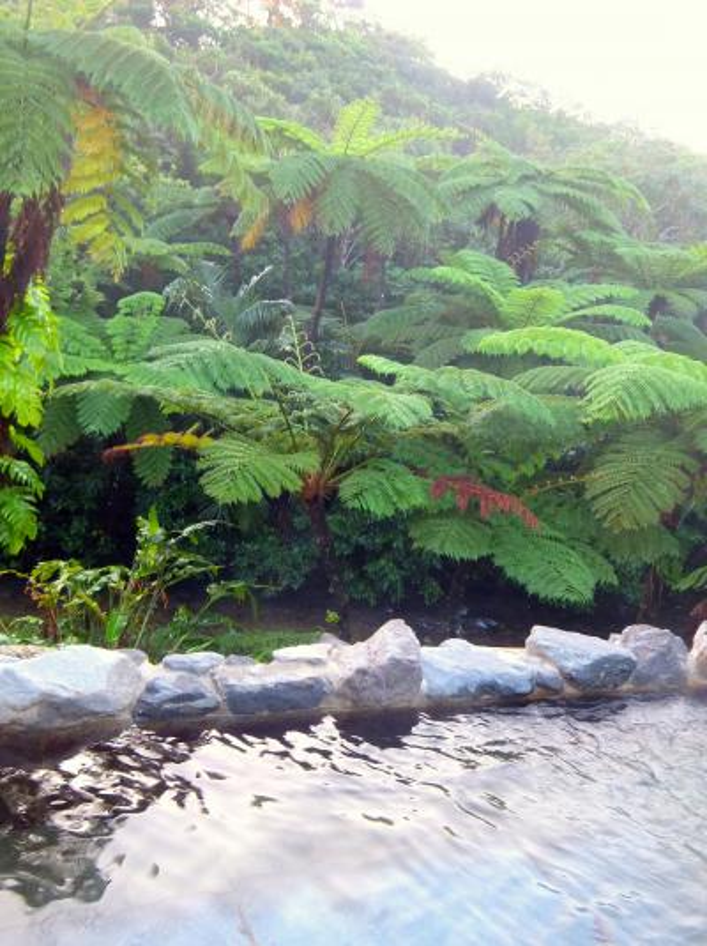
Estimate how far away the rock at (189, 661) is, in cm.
319.7
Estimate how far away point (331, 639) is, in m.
3.94
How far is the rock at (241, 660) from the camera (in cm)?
333.2
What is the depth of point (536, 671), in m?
3.69
